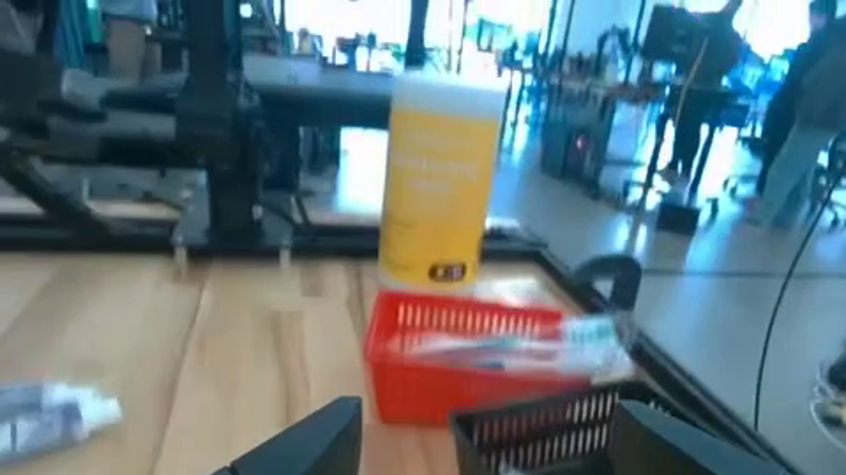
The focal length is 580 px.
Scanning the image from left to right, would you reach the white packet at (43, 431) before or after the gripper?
before
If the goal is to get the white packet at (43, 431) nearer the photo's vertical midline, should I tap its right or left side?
left
